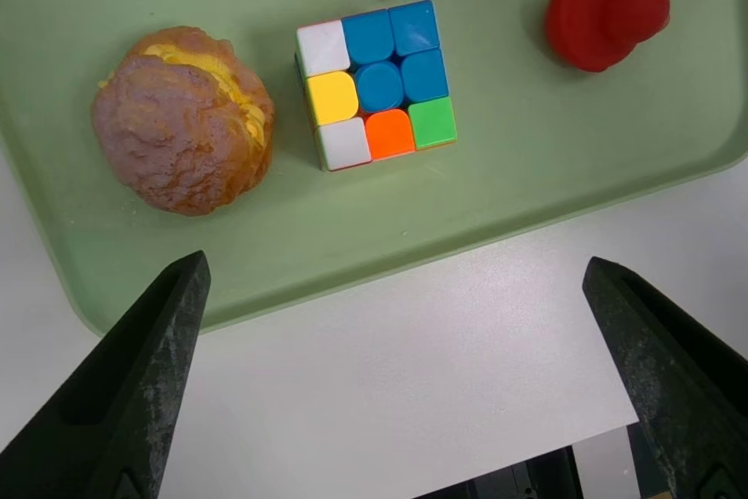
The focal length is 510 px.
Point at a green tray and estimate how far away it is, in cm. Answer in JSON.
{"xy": [578, 140], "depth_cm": 27.2}
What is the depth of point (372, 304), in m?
0.277
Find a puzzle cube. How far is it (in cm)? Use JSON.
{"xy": [372, 75], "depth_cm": 19.9}
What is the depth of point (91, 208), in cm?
24.8
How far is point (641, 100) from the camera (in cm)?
27.1
